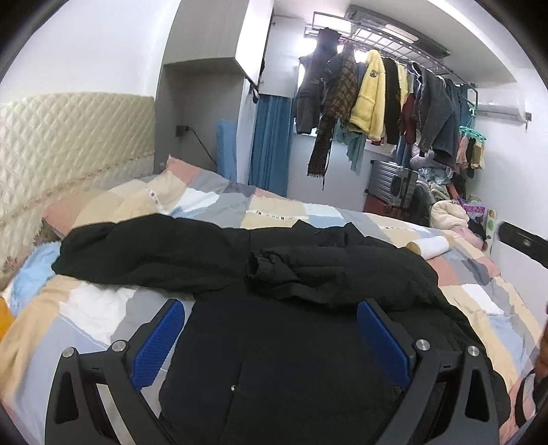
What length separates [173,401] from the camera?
0.523 feet

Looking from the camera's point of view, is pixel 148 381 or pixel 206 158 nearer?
pixel 148 381

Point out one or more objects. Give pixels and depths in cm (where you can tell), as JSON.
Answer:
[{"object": "large black jacket", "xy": [274, 342], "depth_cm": 26.8}, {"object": "quilted headboard", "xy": [69, 147]}, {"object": "chest", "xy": [285, 328], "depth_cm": 29.4}]

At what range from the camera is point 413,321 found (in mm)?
300

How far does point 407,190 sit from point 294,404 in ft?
6.815

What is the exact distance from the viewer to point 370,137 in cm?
115.4

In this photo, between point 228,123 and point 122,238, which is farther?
point 228,123

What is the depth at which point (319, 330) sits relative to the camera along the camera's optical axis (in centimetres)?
29.2

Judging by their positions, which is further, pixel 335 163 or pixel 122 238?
pixel 335 163

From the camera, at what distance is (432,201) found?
1.612 m

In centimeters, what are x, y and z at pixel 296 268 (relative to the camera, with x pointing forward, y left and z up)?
(36.5, -4.4, -5.3)

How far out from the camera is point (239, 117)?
1.296 meters

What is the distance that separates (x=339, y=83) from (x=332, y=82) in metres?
0.163

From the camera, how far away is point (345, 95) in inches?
38.89

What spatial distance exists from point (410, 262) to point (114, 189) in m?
0.895

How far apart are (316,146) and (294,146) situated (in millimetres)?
798

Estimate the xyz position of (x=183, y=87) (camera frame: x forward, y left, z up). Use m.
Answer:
(1.103, 0.615, 1.068)

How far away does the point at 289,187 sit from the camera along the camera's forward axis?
233.6 centimetres
